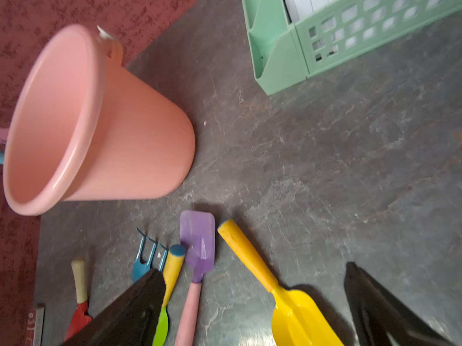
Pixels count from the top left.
Which way must you shift to be aligned with the pink bucket @ (100, 141): left or right?

Left

What is the current distance between the fingertips and the yellow scoop @ (300, 327)?

0.19 metres

How much higher or lower than the tool line is the pink bucket @ (100, 141), as seen by the wrist camera?

Up by 0.02 metres

Still short of the pink bucket @ (100, 141) after the jaws advance 0.08 metres straight ahead? Write 1 for yes and 0 for no.

1

